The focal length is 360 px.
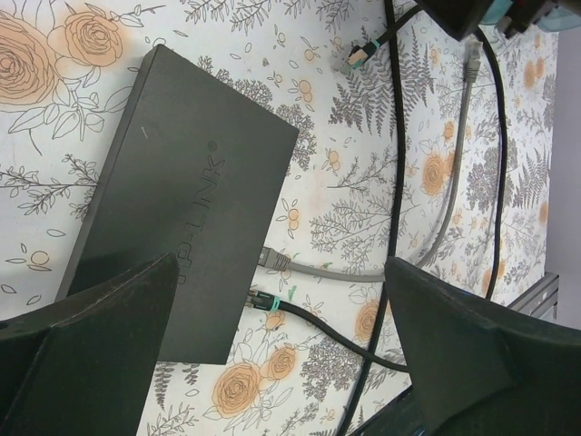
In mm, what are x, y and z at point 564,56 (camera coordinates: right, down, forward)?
(465, -272, 583)

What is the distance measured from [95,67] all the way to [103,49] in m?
0.011

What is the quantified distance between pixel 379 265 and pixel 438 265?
11.2cm

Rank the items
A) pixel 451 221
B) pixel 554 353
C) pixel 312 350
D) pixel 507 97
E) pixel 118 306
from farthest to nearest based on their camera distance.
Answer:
pixel 507 97, pixel 451 221, pixel 312 350, pixel 118 306, pixel 554 353

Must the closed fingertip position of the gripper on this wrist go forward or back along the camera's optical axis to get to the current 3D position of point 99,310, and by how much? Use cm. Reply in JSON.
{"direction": "back", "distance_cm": 6.1}

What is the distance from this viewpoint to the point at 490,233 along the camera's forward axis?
0.489m

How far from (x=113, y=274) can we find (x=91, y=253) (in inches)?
0.60

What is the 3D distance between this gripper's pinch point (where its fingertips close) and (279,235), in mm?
118

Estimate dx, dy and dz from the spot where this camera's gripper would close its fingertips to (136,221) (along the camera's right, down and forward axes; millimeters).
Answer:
(-73, -18, 30)

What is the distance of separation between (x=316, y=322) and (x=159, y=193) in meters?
0.161

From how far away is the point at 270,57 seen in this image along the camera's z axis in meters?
0.245

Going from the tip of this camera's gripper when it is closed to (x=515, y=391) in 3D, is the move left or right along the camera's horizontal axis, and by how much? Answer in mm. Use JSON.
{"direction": "right", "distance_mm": 45}

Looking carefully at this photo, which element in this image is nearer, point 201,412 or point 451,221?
point 201,412

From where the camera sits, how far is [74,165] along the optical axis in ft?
0.596

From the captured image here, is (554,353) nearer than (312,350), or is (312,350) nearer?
(554,353)

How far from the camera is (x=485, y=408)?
0.249 feet

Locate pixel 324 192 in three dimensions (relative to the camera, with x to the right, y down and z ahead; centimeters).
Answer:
(3.3, -2.4, 29.0)

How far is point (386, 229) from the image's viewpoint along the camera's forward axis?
0.344 meters

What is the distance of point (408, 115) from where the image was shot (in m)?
0.347

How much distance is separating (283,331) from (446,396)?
195 millimetres

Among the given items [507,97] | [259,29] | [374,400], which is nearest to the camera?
[259,29]

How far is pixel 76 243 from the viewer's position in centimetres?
18.0

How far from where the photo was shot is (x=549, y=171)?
604mm

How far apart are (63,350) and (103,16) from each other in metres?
0.177

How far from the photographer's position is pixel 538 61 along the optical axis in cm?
52.4

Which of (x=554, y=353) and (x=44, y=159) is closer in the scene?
(x=554, y=353)

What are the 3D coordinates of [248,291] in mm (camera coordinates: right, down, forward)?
(-22, 44, 226)
